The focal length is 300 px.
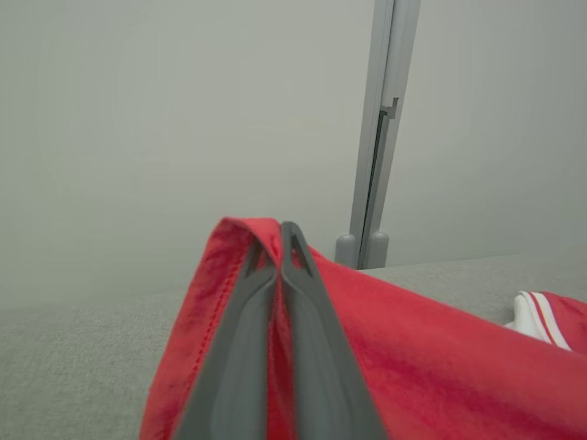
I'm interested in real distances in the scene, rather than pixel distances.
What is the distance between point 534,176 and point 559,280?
0.391 metres

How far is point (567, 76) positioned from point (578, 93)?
0.044 meters

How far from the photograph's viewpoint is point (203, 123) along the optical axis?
480 millimetres

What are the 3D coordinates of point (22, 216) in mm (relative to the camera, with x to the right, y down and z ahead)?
(-495, -7, 522)

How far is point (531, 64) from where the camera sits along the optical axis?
49.5 centimetres

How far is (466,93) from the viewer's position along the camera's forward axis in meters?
0.510

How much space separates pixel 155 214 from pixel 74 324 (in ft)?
1.018

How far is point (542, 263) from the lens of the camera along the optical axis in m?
0.346

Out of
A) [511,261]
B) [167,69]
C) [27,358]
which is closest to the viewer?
[27,358]

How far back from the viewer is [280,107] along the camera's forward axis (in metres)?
0.483

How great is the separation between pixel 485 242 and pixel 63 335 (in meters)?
0.758

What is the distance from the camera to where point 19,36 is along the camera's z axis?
0.390 meters

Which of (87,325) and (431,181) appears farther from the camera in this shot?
(431,181)

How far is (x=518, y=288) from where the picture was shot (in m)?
0.300

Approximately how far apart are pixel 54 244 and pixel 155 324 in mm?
452

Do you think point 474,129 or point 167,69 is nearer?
point 167,69

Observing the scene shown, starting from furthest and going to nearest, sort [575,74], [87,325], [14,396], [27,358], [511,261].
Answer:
1. [575,74]
2. [511,261]
3. [87,325]
4. [27,358]
5. [14,396]

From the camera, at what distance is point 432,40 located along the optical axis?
0.465m

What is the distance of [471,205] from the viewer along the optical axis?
0.623m

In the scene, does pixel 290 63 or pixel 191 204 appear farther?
pixel 191 204

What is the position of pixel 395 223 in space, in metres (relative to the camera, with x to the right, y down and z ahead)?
(0.213, 0.008, 0.629)

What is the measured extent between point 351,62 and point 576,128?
46.3 cm

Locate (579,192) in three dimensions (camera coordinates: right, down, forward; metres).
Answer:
(0.607, -0.059, 0.624)
